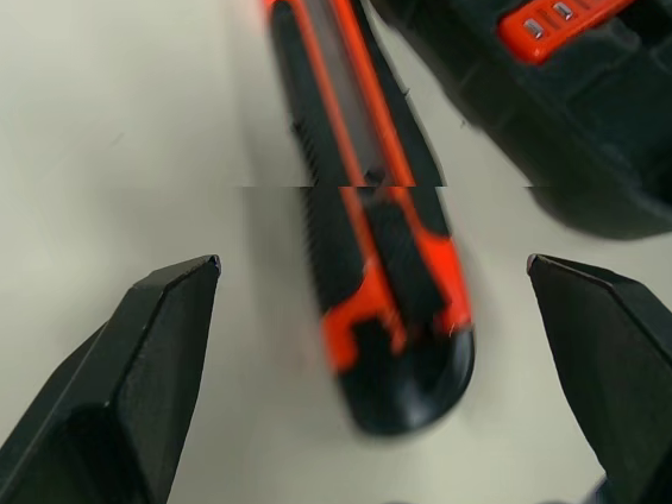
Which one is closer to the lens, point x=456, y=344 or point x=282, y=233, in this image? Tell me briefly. I'd say point x=456, y=344.
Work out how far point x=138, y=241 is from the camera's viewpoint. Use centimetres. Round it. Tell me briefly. About 12cm.
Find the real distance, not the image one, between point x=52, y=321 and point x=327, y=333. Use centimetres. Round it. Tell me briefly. Close to 7cm.
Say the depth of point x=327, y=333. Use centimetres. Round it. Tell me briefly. That's 12cm.
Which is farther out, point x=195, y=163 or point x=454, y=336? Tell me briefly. Point x=195, y=163 is further.
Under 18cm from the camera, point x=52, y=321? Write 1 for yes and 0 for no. 1
